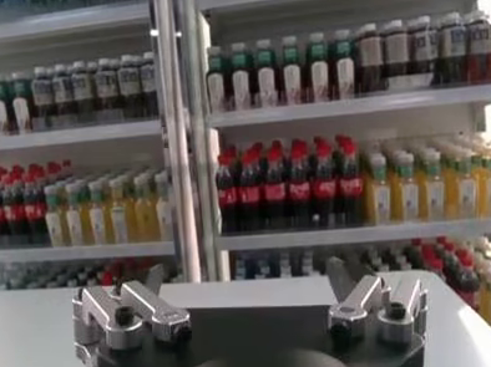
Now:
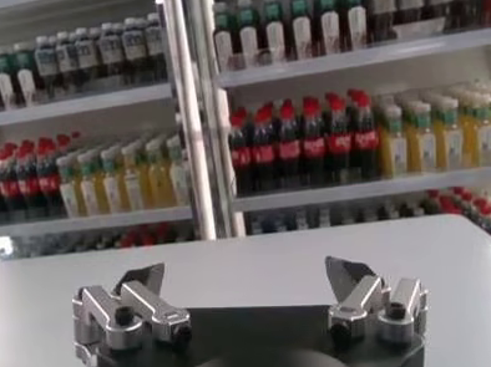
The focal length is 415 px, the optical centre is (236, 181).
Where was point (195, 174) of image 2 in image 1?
[180, 209]
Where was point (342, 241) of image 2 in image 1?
[314, 293]
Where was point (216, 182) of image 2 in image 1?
[201, 218]
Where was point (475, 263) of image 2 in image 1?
[441, 324]
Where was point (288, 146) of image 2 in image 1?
[274, 187]
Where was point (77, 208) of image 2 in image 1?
[62, 237]
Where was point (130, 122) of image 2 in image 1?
[121, 153]
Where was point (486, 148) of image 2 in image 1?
[467, 201]
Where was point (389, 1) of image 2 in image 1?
[376, 55]
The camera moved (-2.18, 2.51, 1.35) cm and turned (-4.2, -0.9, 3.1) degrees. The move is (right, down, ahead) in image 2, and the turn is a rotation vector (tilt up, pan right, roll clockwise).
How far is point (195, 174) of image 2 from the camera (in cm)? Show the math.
Same point in image 1: (180, 209)
Lens distortion: small
With the camera's turn undone = (180, 209) rotated by (4.2, 0.9, -3.1) degrees = (188, 181)
Disparity in x = 188 - 195 = -7 px, too small to triangulate
Estimated depth ≈ 109.2 cm
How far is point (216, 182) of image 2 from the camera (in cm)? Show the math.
Same point in image 1: (201, 218)
Lens distortion: small
With the camera's turn undone = (201, 218) rotated by (4.2, 0.9, -3.1) degrees = (209, 189)
Disparity in x = 209 - 216 = -7 px, too small to triangulate
Estimated depth ≈ 117.7 cm
